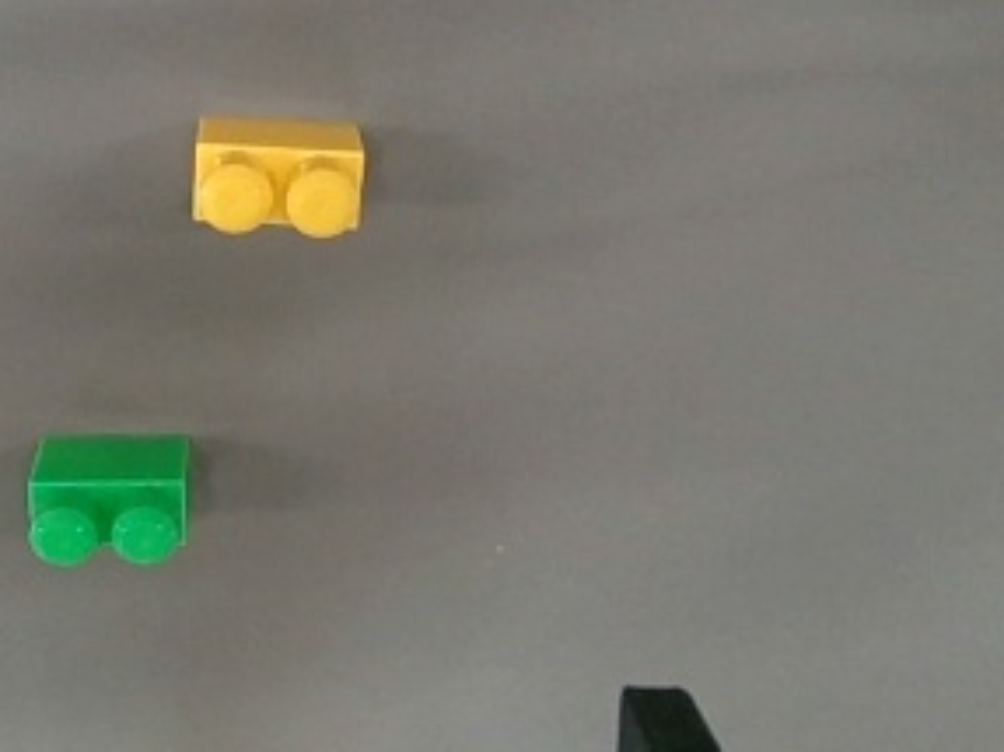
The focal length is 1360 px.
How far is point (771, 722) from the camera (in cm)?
65.1
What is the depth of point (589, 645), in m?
0.629
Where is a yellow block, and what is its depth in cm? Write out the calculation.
Location: (267, 173)
Edges: (197, 173), (362, 181)
Size in the image = √((362 - 197)² + (181 - 173)²) = 165 px
Actual size ≈ 6.0 cm
Depth = focal length × actual size / size in the image = 1360 × 6.0 / 165 = 49.5 cm
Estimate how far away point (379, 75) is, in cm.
53.2
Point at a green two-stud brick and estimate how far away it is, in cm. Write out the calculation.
Location: (103, 491)
Edges: (29, 500), (187, 500)
Size in the image = 187 - 29 = 158 px
Actual size ≈ 6.3 cm
Depth = focal length × actual size / size in the image = 1360 × 6.3 / 158 = 54.2 cm
